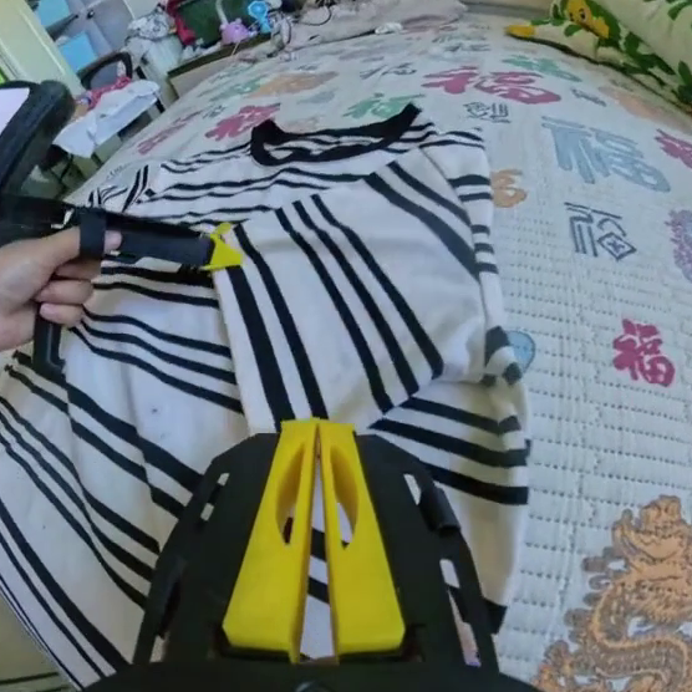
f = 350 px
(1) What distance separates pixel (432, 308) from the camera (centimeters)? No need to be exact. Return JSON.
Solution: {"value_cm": 22}
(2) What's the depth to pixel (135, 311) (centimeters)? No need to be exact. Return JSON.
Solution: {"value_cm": 29}
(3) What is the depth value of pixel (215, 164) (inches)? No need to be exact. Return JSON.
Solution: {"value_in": 17}
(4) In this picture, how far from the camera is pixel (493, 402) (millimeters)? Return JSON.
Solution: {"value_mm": 178}
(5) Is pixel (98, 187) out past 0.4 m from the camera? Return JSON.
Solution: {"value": true}
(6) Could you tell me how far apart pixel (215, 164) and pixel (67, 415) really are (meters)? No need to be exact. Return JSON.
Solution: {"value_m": 0.35}
